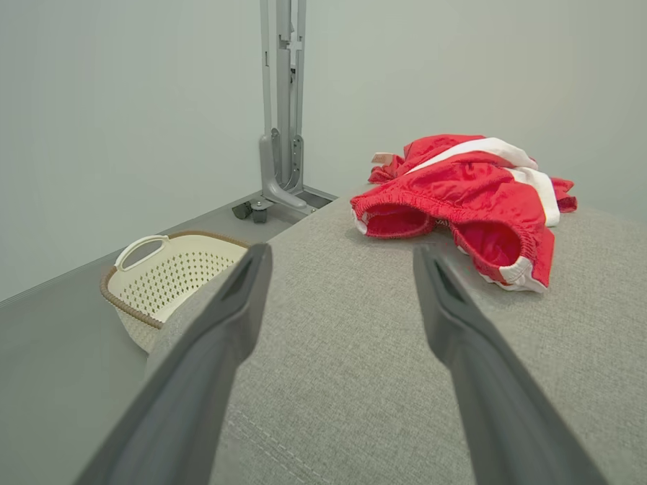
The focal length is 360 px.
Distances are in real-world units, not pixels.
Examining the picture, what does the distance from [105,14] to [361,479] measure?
78.1 centimetres

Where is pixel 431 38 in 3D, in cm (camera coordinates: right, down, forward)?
(24.0, -45.0, 75.5)

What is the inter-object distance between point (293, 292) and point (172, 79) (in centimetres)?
65.3

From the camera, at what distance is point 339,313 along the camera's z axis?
0.276 metres

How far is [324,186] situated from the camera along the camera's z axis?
3.640 feet

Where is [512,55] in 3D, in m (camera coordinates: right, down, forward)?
(0.381, -0.378, 0.682)

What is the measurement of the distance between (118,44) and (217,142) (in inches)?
11.44

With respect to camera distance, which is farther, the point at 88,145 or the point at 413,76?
the point at 413,76

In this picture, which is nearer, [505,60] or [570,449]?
[570,449]

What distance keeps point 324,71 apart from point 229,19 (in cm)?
26.8

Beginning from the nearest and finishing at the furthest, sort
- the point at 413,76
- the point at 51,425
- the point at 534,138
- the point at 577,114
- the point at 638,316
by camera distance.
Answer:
the point at 638,316, the point at 51,425, the point at 577,114, the point at 534,138, the point at 413,76

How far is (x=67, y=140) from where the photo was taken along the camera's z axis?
635mm

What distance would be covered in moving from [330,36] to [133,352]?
83.6 centimetres

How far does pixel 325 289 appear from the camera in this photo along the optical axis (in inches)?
11.74

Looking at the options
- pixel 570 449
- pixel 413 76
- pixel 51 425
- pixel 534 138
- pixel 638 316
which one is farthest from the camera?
pixel 413 76

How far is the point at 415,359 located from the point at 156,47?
29.67 inches

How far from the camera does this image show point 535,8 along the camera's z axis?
63.0 cm

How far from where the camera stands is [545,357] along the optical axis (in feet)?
0.784

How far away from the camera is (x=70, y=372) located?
566mm

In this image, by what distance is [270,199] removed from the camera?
1.076 meters

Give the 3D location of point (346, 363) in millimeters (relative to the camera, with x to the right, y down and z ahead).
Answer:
(17, 82, 242)

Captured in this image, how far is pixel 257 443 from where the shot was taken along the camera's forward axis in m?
0.213

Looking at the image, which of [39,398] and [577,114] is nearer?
[39,398]
